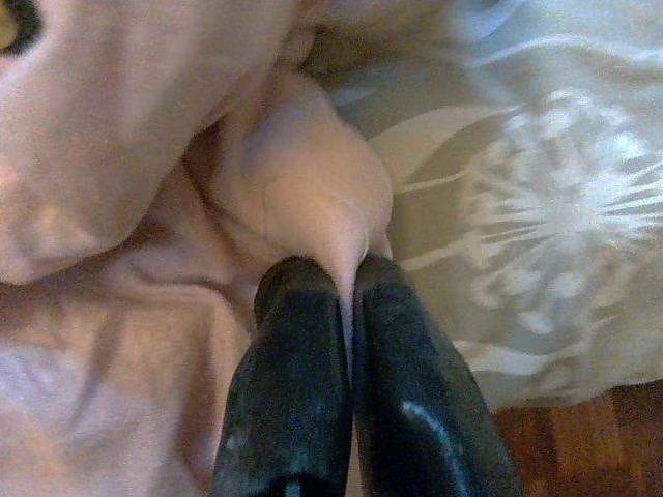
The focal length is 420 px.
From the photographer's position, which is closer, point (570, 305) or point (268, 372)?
point (268, 372)

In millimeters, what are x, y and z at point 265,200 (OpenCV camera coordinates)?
(-14, -10, 93)

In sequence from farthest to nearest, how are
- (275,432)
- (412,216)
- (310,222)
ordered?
(412,216), (310,222), (275,432)

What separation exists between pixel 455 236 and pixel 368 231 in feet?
0.202

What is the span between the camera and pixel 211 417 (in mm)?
90

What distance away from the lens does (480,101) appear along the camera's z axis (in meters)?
0.146

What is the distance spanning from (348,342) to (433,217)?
0.080 meters

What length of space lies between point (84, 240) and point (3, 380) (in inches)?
1.43

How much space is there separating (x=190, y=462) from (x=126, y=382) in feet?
0.071

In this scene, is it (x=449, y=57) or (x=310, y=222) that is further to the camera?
(x=449, y=57)

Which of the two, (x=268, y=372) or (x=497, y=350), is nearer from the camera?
(x=268, y=372)

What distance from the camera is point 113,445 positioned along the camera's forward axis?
8.5 cm

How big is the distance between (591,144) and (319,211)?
4.87 inches

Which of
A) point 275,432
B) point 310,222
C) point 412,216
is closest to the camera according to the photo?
point 275,432

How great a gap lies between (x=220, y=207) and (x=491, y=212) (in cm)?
9.6

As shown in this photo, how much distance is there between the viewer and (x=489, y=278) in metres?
0.148

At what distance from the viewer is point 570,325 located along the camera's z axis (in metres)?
0.160

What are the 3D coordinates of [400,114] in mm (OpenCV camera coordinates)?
(24, -44, 136)

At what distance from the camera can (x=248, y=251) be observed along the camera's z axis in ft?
0.320

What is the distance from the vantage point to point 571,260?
0.154 m

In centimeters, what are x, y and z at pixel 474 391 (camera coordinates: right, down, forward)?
(2.2, 2.1, 6.1)

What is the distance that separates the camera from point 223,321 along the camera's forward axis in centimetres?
9.6

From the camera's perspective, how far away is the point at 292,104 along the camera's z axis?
0.344 ft
